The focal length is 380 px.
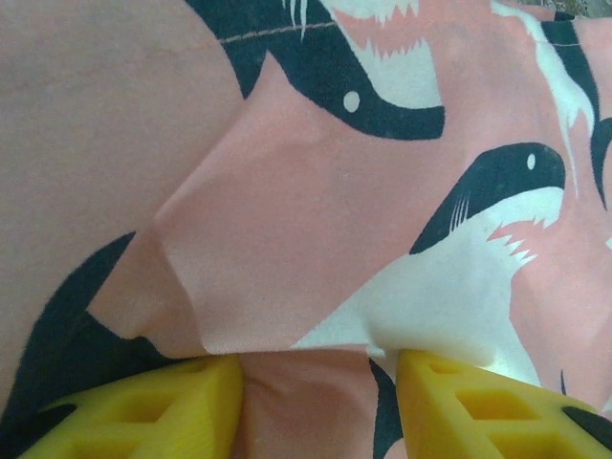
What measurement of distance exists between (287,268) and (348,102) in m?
0.04

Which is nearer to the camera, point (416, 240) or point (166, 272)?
point (166, 272)

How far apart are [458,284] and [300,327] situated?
4.3 centimetres

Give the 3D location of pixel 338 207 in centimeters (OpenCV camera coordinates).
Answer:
(0.6, -0.5, 8.1)

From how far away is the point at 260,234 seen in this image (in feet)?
0.24

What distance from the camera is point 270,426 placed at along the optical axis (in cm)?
8.0

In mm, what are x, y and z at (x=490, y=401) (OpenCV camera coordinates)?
(34, 32, 70)

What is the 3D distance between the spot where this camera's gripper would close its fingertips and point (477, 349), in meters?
0.04

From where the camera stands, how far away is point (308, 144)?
7.8cm

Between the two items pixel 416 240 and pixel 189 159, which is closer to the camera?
pixel 189 159

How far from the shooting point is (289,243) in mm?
76

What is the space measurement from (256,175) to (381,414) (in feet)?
0.20

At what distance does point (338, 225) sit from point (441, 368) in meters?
0.04

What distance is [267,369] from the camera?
0.259 ft

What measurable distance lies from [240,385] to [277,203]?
4.4 cm

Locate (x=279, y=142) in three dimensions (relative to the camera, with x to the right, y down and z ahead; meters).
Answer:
(-0.006, -0.018, 0.075)

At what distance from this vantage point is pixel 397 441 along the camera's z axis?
9.0 cm

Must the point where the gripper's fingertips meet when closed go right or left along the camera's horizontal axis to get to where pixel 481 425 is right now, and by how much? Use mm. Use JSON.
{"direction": "right", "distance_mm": 25}

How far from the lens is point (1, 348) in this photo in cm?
6.1

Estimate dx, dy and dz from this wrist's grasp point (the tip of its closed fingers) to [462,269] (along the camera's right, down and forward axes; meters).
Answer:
(0.037, -0.025, 0.002)

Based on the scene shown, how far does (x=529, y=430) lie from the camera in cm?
5.7

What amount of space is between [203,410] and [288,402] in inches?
0.74

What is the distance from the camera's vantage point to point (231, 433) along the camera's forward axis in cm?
8.7
